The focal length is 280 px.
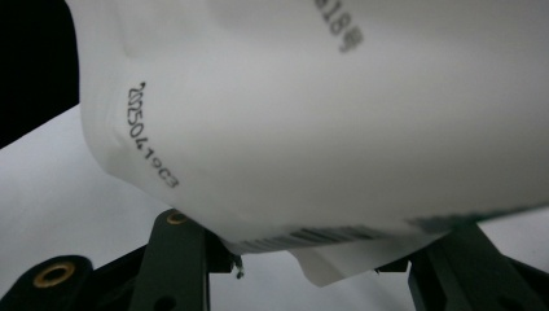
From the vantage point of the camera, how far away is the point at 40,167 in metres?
0.276

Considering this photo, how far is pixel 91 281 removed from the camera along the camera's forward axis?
6.2 centimetres

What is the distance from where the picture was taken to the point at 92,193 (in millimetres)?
226

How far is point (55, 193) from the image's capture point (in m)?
0.240

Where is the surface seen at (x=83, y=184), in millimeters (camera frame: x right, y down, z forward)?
(-161, 25, 237)

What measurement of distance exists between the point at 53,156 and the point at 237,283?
0.840ft

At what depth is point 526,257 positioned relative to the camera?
4.57 inches

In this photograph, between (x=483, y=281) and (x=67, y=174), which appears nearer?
(x=483, y=281)

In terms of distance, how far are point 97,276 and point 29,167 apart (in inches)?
11.83

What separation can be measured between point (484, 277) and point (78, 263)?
86mm

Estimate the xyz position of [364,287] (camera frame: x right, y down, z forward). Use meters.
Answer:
(0.041, 0.059, 0.126)

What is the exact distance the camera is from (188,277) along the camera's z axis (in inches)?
2.29

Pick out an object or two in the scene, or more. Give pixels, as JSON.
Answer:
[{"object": "pouch", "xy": [324, 117]}]

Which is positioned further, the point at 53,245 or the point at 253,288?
the point at 53,245

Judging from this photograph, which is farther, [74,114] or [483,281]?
[74,114]

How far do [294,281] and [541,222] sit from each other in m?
0.113

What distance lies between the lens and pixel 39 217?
0.224 meters

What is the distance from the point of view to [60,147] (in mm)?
293
